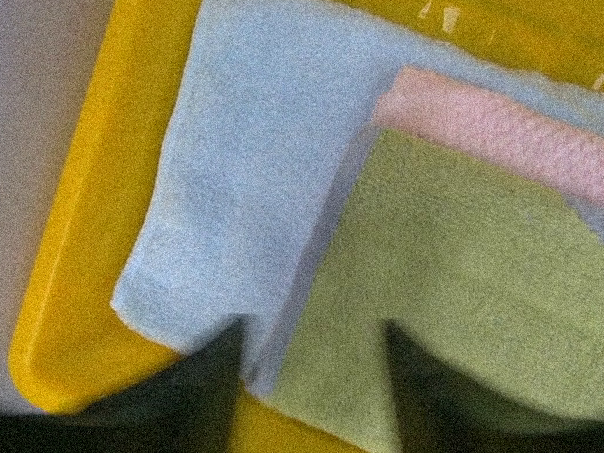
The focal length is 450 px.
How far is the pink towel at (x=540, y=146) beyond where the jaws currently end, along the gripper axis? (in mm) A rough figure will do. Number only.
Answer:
61
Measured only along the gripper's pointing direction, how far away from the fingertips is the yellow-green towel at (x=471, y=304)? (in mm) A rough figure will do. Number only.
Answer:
18
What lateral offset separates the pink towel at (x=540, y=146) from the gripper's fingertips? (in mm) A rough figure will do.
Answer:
82 to the right
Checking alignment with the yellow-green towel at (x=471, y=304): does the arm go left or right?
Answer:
right
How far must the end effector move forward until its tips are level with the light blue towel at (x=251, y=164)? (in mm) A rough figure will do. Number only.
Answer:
85
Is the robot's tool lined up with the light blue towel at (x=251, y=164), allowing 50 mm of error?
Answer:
Yes
